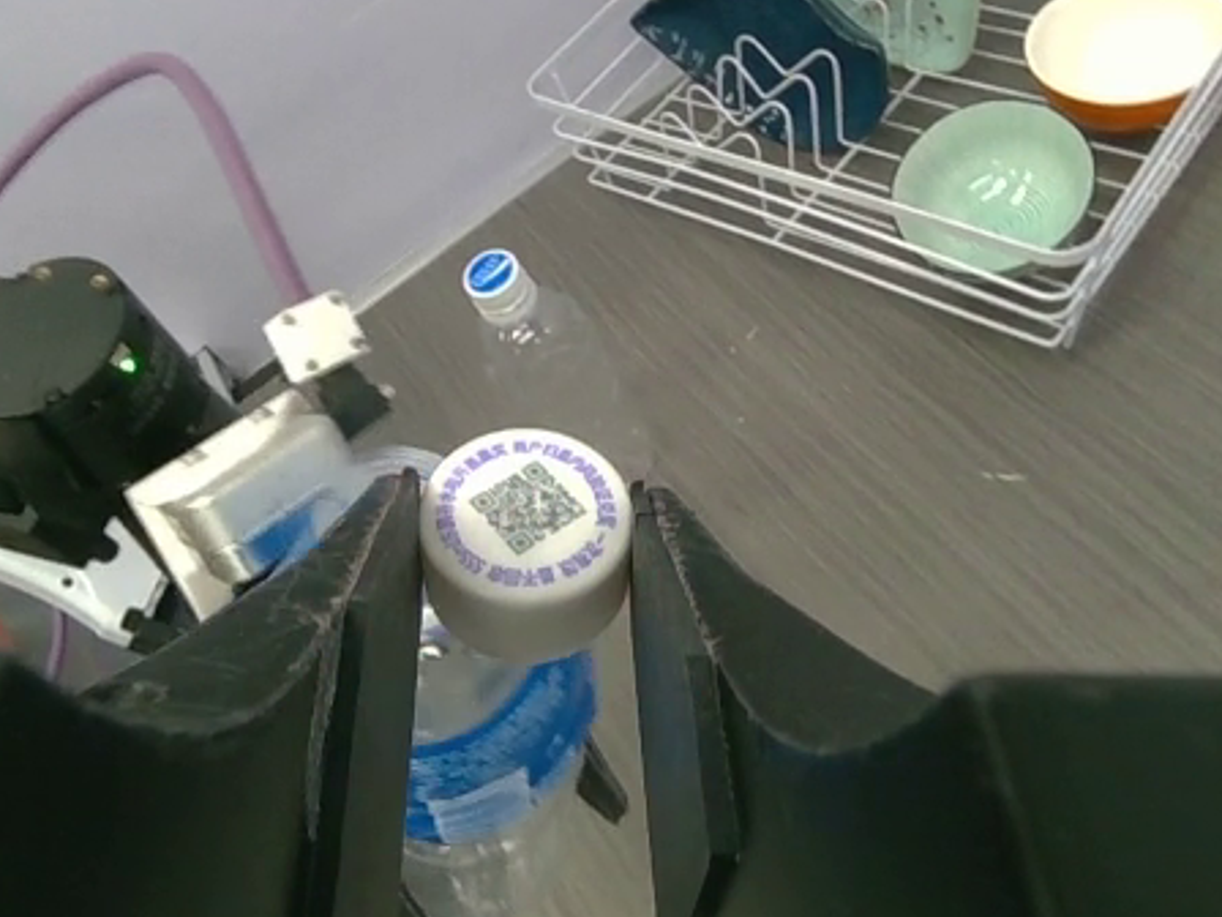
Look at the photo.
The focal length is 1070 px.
Input: If the items were listed from top to bottom as they appear in the image, would the white cap @ (527, 517) come before the bottle @ (552, 372)?
Output: no
Input: Suppose the white cap @ (527, 517) and the bottle @ (552, 372) were aligned directly in front of the lens, one behind the other. Which would be hidden, the white cap @ (527, 517) or the bottle @ (552, 372)?
Output: the bottle
Input: Suppose the gripper picks items starting from the bottom of the frame and working up. Which of the bottle @ (552, 372) or the white cap @ (527, 517) does it pick second?
Output: the bottle
